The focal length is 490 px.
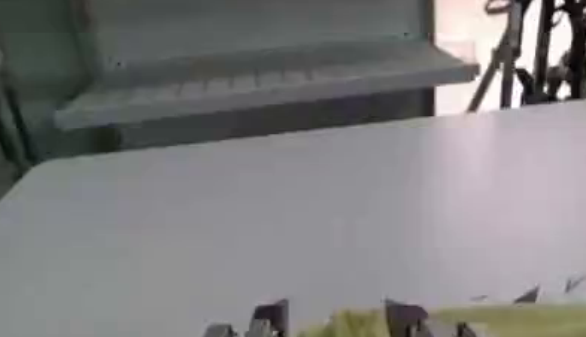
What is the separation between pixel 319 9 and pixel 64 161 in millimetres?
945

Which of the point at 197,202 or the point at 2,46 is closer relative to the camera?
the point at 197,202

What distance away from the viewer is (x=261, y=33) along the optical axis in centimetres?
135.6

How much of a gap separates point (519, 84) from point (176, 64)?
37.13 inches

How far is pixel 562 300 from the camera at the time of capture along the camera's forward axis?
27.5 cm

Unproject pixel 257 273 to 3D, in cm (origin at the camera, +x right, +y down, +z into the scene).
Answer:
(-2.4, 7.2, 33.4)

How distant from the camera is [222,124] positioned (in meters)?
1.39

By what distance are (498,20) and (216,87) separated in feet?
2.72

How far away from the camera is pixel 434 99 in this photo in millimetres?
1443

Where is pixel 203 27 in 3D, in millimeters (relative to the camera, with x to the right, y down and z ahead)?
(-236, -372, 1333)

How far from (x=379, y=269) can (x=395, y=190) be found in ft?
0.39

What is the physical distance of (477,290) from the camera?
297 mm

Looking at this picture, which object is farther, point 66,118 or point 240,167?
point 66,118

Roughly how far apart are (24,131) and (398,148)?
0.74 meters

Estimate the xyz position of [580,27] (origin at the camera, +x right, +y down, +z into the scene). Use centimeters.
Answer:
(63.7, -31.1, 107.7)

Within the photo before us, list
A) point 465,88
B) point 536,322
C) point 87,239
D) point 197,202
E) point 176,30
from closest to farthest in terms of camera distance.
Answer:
point 536,322, point 87,239, point 197,202, point 176,30, point 465,88

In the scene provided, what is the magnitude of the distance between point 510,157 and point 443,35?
3.348 ft

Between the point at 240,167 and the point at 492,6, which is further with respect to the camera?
the point at 492,6

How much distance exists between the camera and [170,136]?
1.40 meters

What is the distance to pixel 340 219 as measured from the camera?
393 mm

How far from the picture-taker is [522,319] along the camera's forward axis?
239 mm

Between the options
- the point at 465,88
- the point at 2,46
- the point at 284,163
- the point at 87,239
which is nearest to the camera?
the point at 87,239

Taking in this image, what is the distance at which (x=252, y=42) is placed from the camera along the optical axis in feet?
4.47
